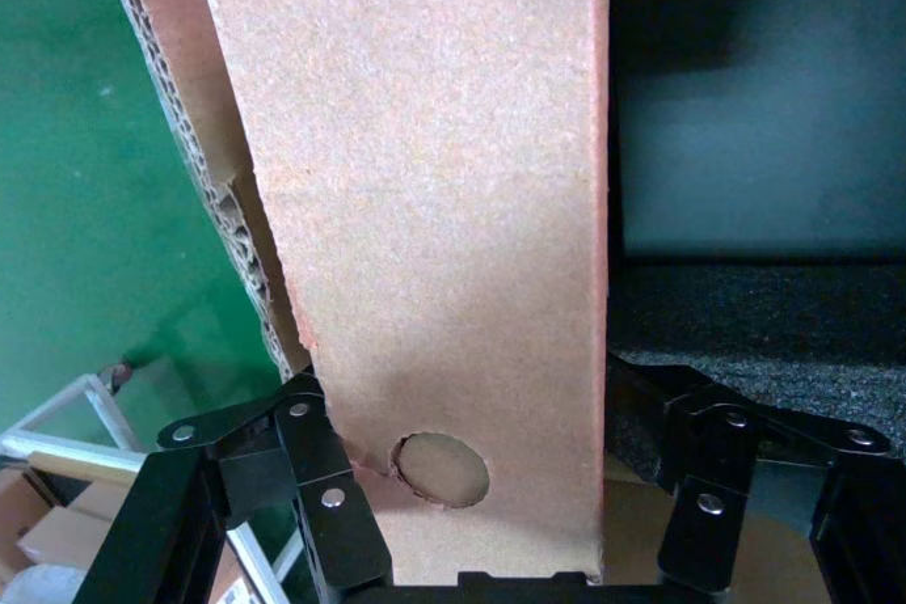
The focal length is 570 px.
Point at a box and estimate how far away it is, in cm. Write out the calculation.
Pixel: (62, 543)
Edges: (55, 564), (71, 510)
Span in pixels = sqrt((71 - 55)^2 + (564 - 510)^2) = 56 px
Actual span ≈ 11.6 cm
Distance from the camera = focal length * actual span / span in pixels = 570 * 11.6 / 56 = 118.1 cm
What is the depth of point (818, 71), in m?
0.274
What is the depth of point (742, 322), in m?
0.299
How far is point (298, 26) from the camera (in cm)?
9.2
